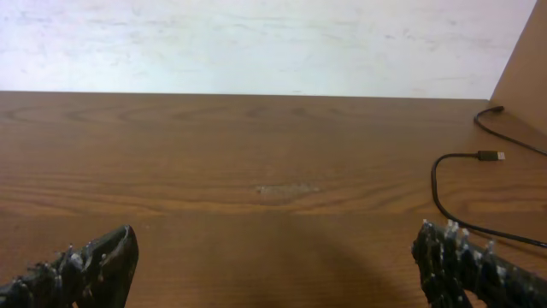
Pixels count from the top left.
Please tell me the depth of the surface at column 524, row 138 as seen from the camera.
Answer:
19.7 inches.
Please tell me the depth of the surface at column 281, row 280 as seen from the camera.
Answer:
10.3 inches.
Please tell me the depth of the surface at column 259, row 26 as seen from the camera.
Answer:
21.3 inches.
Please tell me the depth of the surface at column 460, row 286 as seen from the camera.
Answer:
3.0 inches.
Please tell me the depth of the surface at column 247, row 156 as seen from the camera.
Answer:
16.5 inches.
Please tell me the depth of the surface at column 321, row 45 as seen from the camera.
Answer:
22.3 inches.
